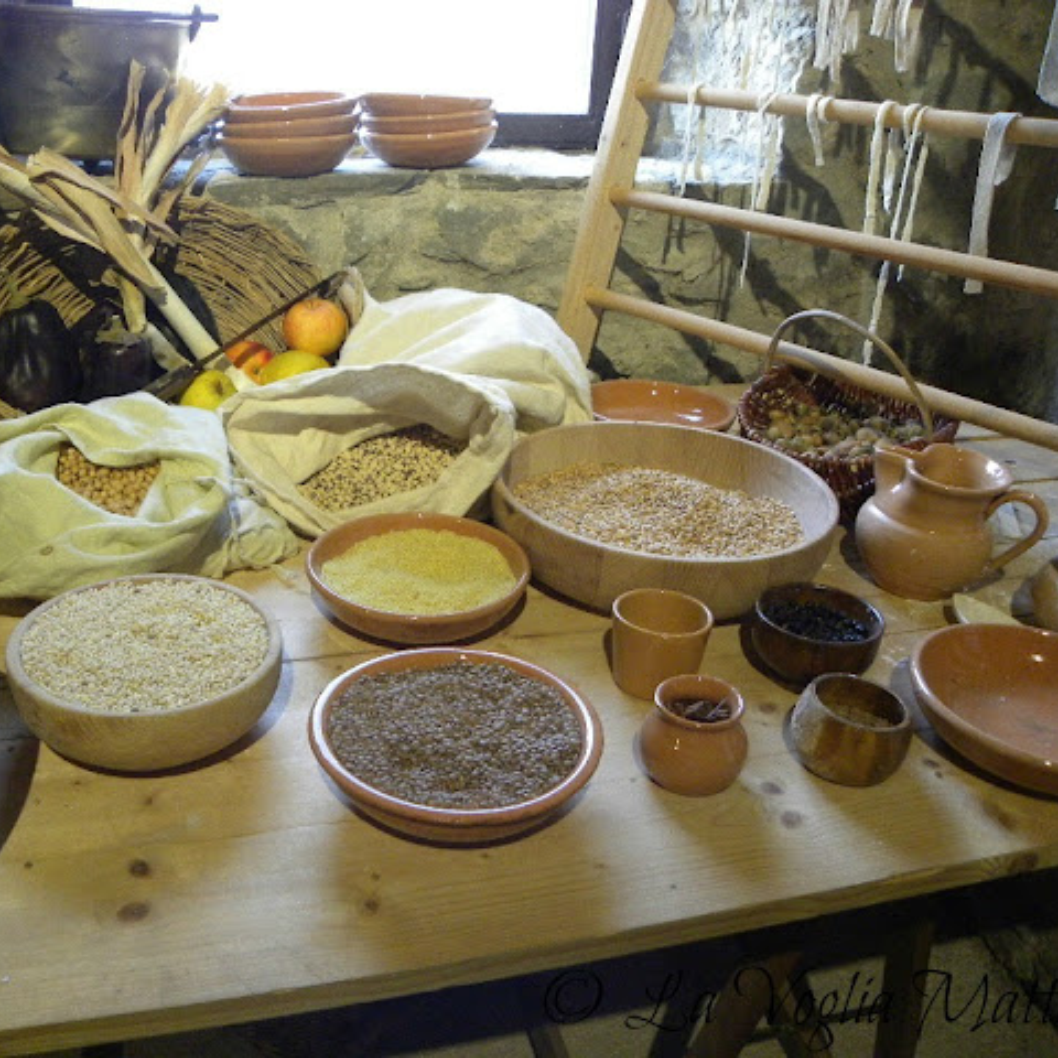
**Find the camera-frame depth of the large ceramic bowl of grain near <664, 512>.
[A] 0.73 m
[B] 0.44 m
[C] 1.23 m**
C

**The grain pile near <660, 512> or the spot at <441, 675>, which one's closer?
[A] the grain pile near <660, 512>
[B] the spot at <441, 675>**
B

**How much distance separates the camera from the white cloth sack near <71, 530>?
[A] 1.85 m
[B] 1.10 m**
B

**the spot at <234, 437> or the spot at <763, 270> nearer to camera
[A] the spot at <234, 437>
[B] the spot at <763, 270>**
A

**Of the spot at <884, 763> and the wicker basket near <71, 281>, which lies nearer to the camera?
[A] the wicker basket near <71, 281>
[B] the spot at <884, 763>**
B

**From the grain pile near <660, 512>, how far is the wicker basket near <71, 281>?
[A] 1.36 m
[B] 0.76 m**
B

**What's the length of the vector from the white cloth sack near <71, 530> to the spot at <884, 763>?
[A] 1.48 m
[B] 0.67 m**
B

